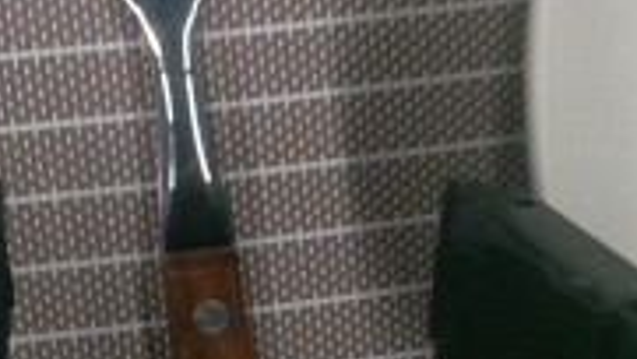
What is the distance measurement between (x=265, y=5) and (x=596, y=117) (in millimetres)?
57

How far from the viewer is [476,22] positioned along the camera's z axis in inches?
5.94

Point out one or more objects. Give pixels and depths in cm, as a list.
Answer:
- fork (195, 202): 13.7 cm

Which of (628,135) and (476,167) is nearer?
(628,135)

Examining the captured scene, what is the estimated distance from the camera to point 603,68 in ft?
0.401

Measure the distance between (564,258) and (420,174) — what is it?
0.237 feet

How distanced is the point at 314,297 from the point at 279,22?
52 mm

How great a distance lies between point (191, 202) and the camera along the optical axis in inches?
5.39

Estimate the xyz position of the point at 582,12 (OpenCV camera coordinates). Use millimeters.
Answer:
(36, -24, 118)

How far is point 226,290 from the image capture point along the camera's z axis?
0.135 m

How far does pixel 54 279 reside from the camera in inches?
5.29

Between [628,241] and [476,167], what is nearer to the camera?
[628,241]

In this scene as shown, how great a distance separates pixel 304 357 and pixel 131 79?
0.062 meters

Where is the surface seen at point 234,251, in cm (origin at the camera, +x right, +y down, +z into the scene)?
(-1.5, 1.3, 13.7)

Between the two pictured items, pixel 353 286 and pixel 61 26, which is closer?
pixel 61 26

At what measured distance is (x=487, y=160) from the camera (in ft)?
0.506

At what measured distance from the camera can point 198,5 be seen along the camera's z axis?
0.134m

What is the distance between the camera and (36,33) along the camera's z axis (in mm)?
128
